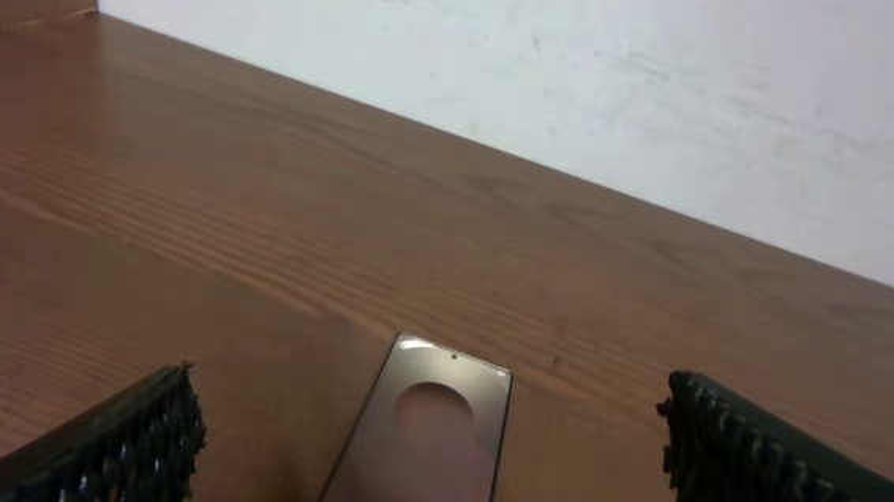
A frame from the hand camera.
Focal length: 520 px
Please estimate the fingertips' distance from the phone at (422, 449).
About 7.4 inches straight-line.
